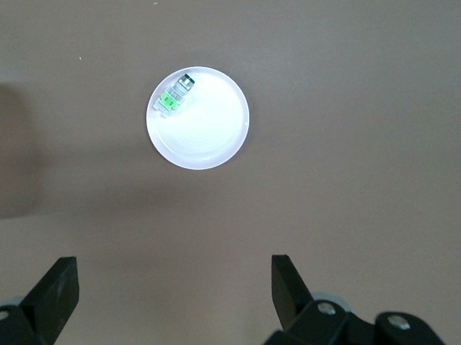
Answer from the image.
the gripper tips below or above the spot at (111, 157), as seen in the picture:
Below
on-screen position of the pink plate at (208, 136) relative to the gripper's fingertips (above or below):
Above
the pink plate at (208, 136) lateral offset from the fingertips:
Right: 3.7 cm
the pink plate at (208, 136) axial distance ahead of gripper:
44.5 cm
